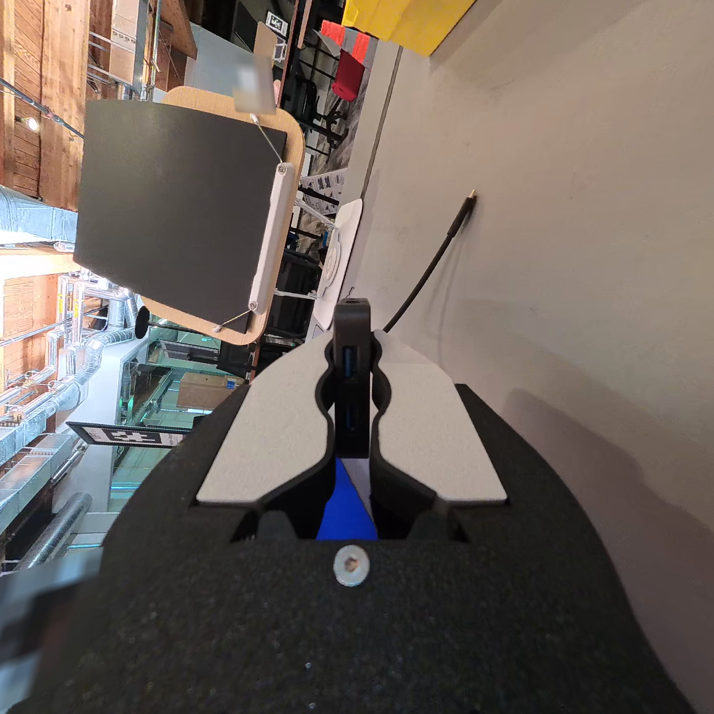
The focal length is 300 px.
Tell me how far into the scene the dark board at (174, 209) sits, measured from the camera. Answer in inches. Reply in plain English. The distance from the camera to the dark board at (174, 209) is 18.4 inches.
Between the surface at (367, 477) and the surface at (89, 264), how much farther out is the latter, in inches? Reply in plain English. The depth offset of the surface at (89, 264) relative to the surface at (367, 477) is 10.0 inches.
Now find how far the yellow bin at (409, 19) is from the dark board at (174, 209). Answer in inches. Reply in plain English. The yellow bin at (409, 19) lies at a distance from the dark board at (174, 209) of about 15.4 inches.
